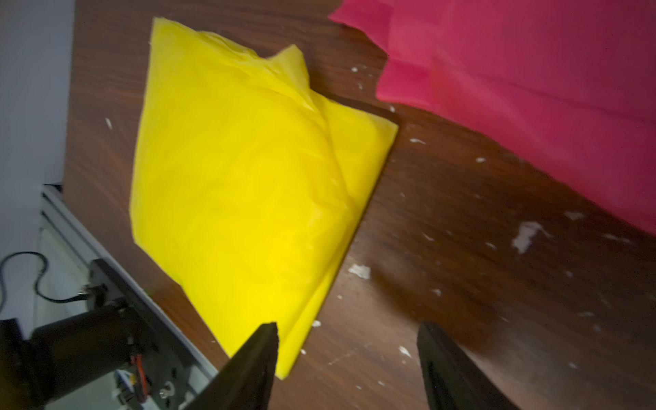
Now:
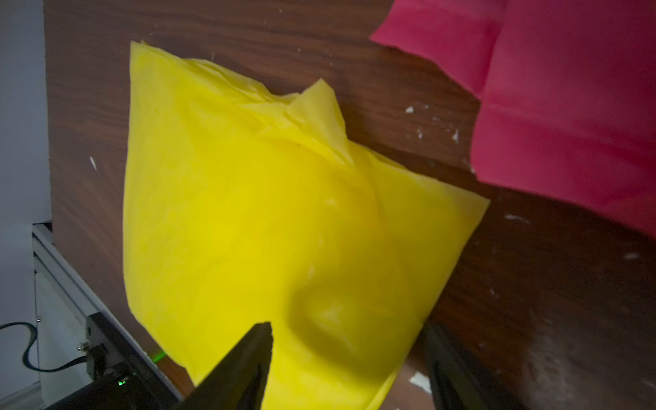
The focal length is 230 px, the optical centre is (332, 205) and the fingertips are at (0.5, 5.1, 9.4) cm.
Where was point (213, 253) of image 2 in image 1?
[208, 180]
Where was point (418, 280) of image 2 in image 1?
[353, 188]
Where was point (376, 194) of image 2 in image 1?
[326, 124]
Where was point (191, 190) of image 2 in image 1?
[194, 131]
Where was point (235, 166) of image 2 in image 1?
[230, 109]
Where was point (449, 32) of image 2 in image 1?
[377, 14]
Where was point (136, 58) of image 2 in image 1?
[157, 30]
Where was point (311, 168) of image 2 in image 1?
[283, 109]
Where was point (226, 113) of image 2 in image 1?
[223, 70]
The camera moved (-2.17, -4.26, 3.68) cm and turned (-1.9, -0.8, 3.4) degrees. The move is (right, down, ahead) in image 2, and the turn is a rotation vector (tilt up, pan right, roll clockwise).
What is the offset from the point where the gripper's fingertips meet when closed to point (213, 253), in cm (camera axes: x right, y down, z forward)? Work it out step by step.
Same point in image 1: (208, 180)
Lens distortion: small
With the camera's turn undone = (208, 180) rotated by (1.9, 0.8, -3.4) degrees = (210, 180)
Shift in y = 180 - 253 = -73 px
Pixels from centre = 180 - 205 = -25 px
Depth = (focal length × move down - pixels from centre × move ahead) / shift = (230 × (-4.26) - (-25) × 3.68) / (-73) = (-979.8 - (-92)) / (-73) = -887.8 / (-73) = 12.2 cm
Right of the camera ≈ -6.4 cm
Down from the camera ≈ 2.4 cm
From the fingertips = (right, down, depth) - fingertips = (-6.4, 2.4, 12.2) - (0.5, 5.1, 9.4) = (-6.9, -2.7, 2.8) cm
Between the fingers? no
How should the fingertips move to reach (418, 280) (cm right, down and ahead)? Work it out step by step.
Same point in image 1: (353, 188)
Lens distortion: small
With the camera's turn undone = (353, 188) rotated by (1.9, 0.8, -3.4) degrees = (355, 179)
Shift in y = 179 - 280 = -101 px
Pixels from centre = 179 - 205 = -26 px
Depth = (focal length × move down - pixels from centre × move ahead) / shift = (230 × (-4.26) - (-26) × 3.68) / (-101) = (-979.8 - (-95.68)) / (-101) = -884.12 / (-101) = 8.8 cm
Right of the camera ≈ 3.3 cm
Down from the camera ≈ 2.7 cm
From the fingertips = (right, down, depth) - fingertips = (3.3, 2.7, 8.8) - (0.5, 5.1, 9.4) = (2.8, -2.4, -0.6) cm
Between the fingers? no
